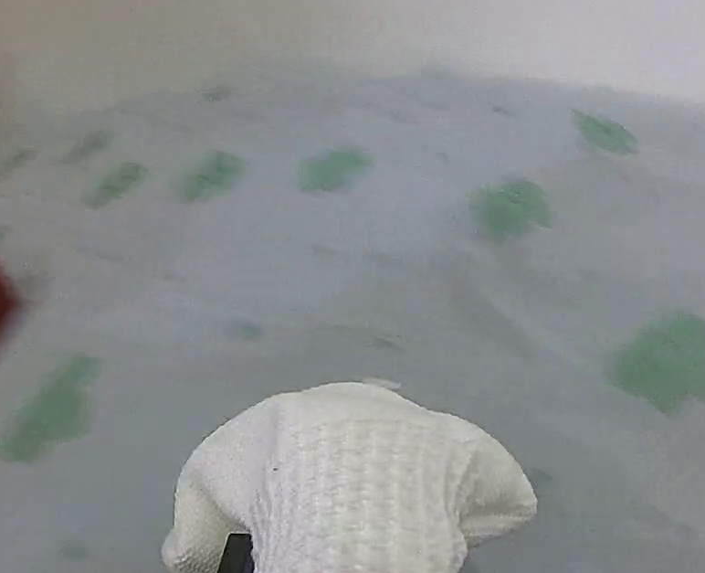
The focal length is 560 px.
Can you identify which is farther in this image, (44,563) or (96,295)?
(96,295)

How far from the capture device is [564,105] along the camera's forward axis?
385 millimetres

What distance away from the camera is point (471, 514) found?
0.11 m

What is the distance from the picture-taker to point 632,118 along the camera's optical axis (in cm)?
36.4

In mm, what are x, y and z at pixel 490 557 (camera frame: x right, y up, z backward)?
(44, -81, -154)

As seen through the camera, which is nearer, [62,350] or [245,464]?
[245,464]

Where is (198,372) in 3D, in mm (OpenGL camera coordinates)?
(-68, -37, -239)

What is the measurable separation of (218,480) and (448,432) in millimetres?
50

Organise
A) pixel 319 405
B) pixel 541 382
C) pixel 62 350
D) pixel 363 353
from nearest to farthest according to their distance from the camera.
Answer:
pixel 319 405 < pixel 541 382 < pixel 363 353 < pixel 62 350

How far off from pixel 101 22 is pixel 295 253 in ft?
1.37

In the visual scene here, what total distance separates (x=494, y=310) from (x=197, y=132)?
326 millimetres

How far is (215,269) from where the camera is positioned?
0.975 feet

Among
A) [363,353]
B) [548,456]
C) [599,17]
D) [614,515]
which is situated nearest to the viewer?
[614,515]

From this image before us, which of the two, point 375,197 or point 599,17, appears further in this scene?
point 599,17

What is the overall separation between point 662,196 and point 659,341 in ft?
0.41

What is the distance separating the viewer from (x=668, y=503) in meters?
0.16

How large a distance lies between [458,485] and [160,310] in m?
0.22

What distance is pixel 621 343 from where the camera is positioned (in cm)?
21.3

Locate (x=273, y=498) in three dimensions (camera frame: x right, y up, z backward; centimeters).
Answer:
(-1.4, -3.7, -9.2)

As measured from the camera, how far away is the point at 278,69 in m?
0.50

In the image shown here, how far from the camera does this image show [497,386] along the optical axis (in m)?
0.21

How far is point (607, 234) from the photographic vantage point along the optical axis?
0.27 m

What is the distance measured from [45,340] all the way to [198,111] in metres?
0.29
